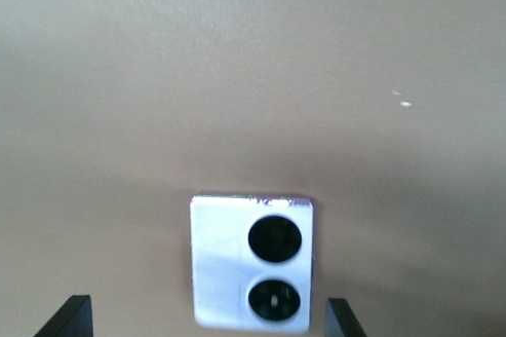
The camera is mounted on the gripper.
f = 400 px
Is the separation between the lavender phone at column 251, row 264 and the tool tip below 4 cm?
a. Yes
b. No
b.
